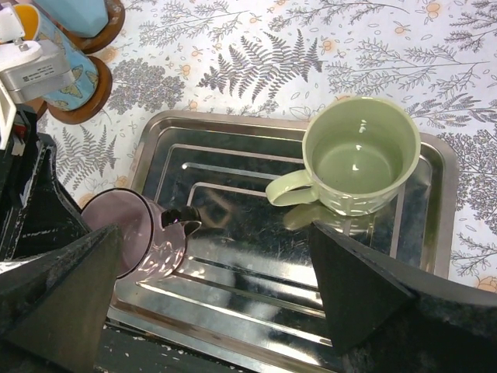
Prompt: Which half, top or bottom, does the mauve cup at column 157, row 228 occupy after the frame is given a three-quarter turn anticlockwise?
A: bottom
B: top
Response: B

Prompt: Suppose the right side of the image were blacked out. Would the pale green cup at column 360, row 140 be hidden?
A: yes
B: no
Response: A

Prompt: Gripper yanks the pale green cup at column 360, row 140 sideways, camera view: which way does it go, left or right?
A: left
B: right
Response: A

